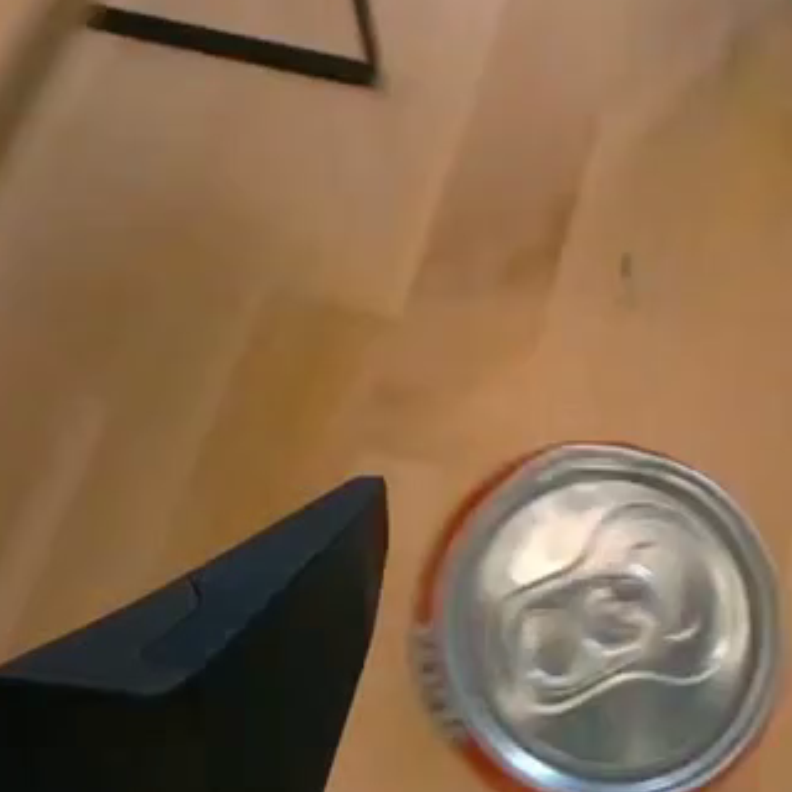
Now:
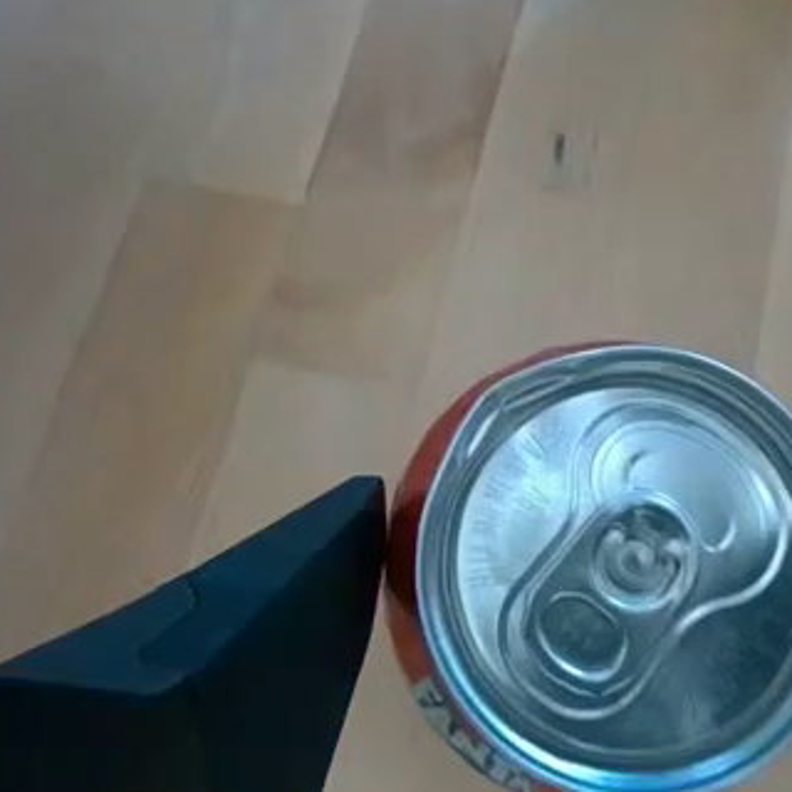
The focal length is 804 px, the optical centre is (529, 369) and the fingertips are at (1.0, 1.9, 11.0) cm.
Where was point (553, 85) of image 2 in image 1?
[621, 215]
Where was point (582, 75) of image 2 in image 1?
[645, 206]
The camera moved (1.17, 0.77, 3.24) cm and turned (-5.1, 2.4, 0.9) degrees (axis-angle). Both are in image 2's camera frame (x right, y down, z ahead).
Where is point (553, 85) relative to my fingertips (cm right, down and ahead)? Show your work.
Match in image 1: (621, 215)
Lens distortion: small
Without the rotation = (621, 215) rotated by (5.1, -2.4, -0.9) degrees = (586, 139)
Disparity in y = 139 − 85 = 54 px
Pixels from centre = 139 − 369 = -230 px
Depth = (focal length × move down − pixels from centre × move ahead) ÷ disparity = (804 × 0.77 − (-230) × 3.24) ÷ 54 = (619.08 − (-745.2)) ÷ 54 = 1364.28 ÷ 54 = 25.3 cm
Right of the camera = (x − centre x) × depth ÷ focal length = (553 − 529) × 25.3 ÷ 804 = 0.8 cm
Down from the camera = (y − centre y) × depth ÷ focal length = (85 − 369) × 25.3 ÷ 804 = -8.9 cm
Offset = (right, down, depth) − fingertips = (0.8, -8.9, 25.3) − (1.0, 1.9, 11.0) = (-0.2, -10.8, 14.3) cm
Is that point where the fingertips would close? no
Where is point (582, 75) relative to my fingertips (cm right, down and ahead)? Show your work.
Match in image 1: (645, 206)
Lens distortion: small
Without the rotation = (645, 206) rotated by (5.1, -2.4, -0.9) degrees = (610, 129)
Disparity in y = 129 − 75 = 54 px
Pixels from centre = 129 − 369 = -240 px
Depth = (focal length × move down − pixels from centre × move ahead) ÷ disparity = (804 × 0.77 − (-240) × 3.24) ÷ 54 = (619.08 − (-777.6)) ÷ 54 = 1396.68 ÷ 54 = 25.9 cm
Right of the camera = (x − centre x) × depth ÷ focal length = (582 − 529) × 25.9 ÷ 804 = 1.7 cm
Down from the camera = (y − centre y) × depth ÷ focal length = (75 − 369) × 25.9 ÷ 804 = -9.5 cm
Offset = (right, down, depth) − fingertips = (1.7, -9.5, 25.9) − (1.0, 1.9, 11.0) = (0.7, -11.4, 14.9) cm
Is that point where the fingertips would close? no
